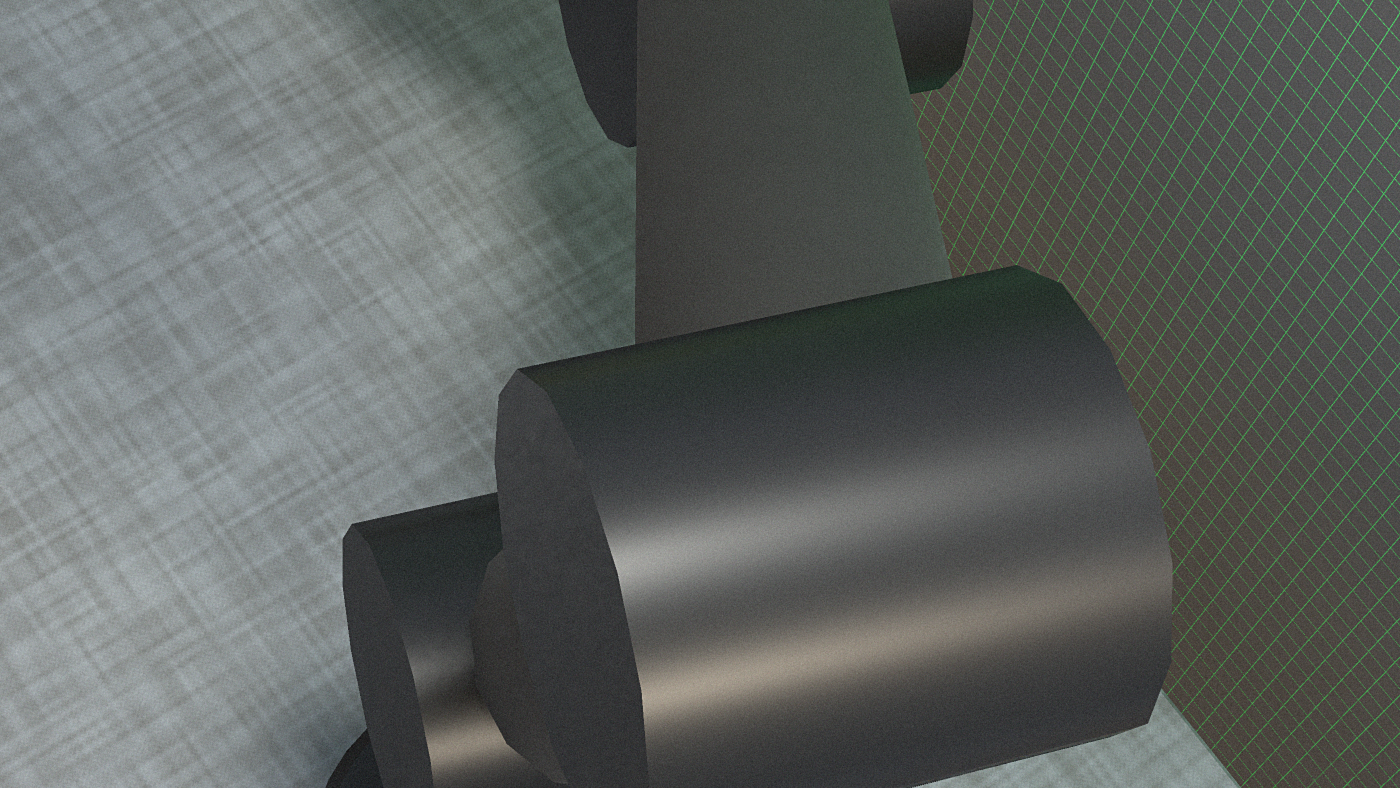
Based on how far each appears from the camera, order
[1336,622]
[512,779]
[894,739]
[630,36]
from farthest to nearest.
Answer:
[1336,622], [630,36], [512,779], [894,739]

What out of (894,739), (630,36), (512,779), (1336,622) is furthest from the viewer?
(1336,622)

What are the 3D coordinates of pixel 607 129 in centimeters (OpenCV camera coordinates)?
(-2.5, -7.1, 82.7)

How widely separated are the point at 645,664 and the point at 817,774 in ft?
0.13

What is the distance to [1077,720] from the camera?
506mm

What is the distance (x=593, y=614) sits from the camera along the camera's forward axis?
488 mm

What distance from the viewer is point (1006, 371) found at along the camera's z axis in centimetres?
49.4

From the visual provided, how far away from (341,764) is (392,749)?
0.14 m

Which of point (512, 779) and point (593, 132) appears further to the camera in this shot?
point (593, 132)

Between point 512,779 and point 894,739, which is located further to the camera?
point 512,779

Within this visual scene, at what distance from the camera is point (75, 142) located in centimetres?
96.1

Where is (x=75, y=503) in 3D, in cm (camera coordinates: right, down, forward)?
(-18.4, 3.2, 90.7)

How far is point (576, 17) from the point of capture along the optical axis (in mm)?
834

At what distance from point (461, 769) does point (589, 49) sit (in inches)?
9.35

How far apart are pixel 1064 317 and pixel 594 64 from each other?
1.121ft

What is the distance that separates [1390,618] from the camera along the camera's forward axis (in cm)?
95.1

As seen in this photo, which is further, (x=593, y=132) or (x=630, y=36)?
(x=593, y=132)

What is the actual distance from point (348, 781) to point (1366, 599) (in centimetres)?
32.5

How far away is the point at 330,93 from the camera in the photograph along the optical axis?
3.227 feet

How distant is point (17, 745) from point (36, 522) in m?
0.07

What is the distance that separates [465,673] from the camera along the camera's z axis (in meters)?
0.67

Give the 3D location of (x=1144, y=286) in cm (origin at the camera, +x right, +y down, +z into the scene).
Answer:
(14.0, -3.4, 97.3)

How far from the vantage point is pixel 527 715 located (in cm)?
63.4
